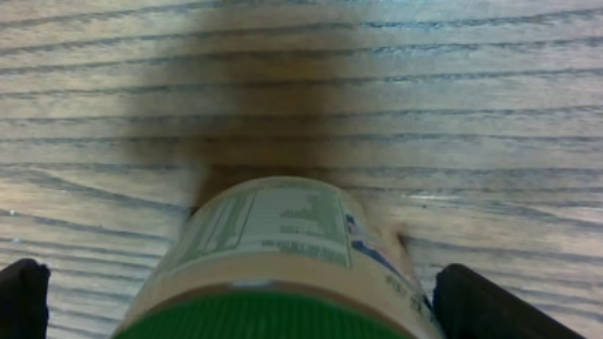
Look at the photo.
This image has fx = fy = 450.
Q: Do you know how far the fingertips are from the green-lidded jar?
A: 3.0 cm.
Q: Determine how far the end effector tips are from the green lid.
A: 3.5 cm.
